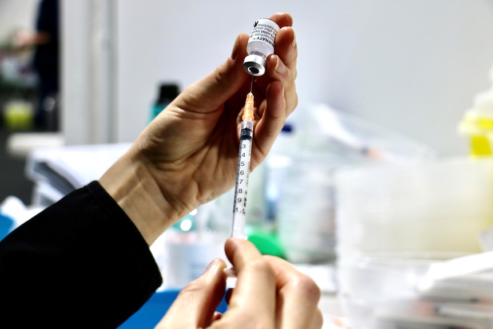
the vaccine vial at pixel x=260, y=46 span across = 1.8 cm
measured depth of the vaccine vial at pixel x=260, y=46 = 49.3 cm
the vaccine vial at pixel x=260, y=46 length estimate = 3.9 cm
